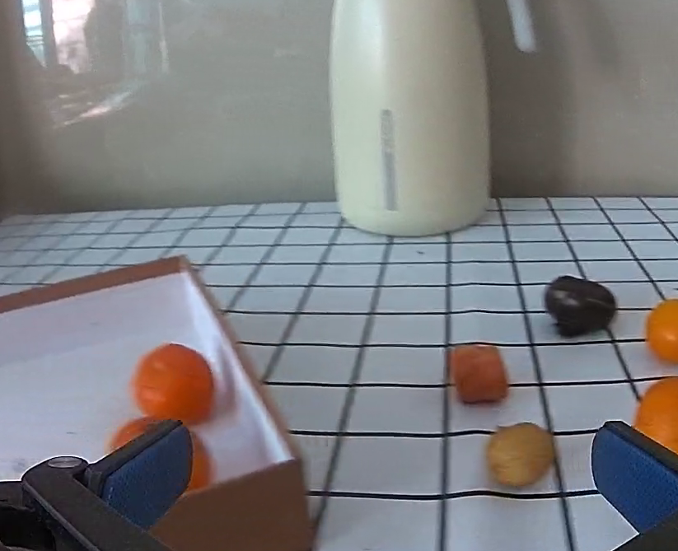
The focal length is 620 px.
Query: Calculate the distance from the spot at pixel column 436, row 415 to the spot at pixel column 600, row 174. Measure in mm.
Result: 411 mm
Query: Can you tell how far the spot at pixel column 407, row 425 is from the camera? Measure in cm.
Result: 27.4 cm
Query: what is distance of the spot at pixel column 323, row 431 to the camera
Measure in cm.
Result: 27.7 cm
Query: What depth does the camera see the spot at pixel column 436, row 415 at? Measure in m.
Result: 0.279 m
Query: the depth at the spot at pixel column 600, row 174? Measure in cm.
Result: 58.1 cm
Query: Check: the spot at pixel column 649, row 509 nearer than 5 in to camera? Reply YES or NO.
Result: YES
